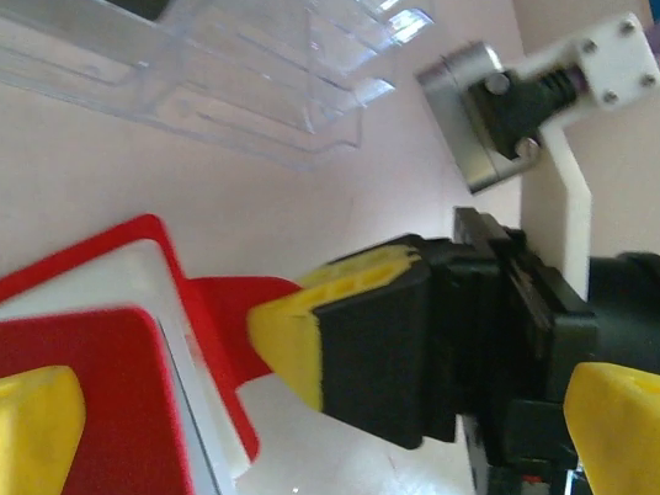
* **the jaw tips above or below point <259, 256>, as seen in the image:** below
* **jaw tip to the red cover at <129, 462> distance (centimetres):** 4.4
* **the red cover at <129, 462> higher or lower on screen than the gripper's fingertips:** lower
